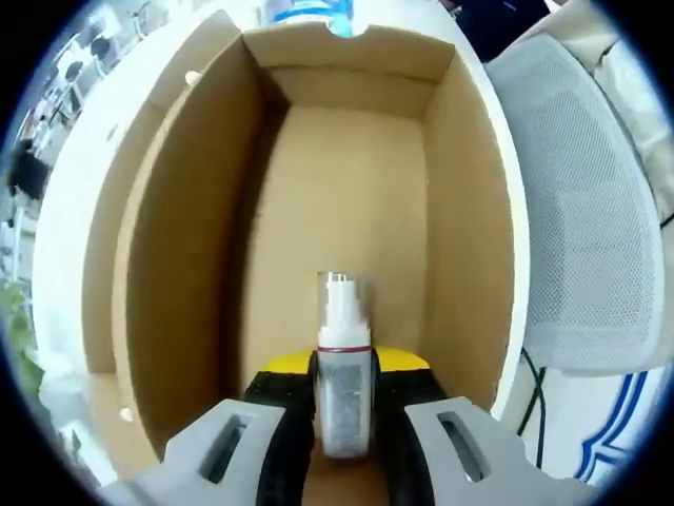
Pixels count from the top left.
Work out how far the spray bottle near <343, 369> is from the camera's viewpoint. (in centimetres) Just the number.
10.1
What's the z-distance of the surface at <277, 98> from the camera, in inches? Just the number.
6.4
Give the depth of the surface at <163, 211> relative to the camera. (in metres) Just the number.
0.078
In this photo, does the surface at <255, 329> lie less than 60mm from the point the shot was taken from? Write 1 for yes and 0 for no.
0
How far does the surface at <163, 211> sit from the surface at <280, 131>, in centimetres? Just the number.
12.5
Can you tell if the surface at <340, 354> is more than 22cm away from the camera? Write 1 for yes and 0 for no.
0
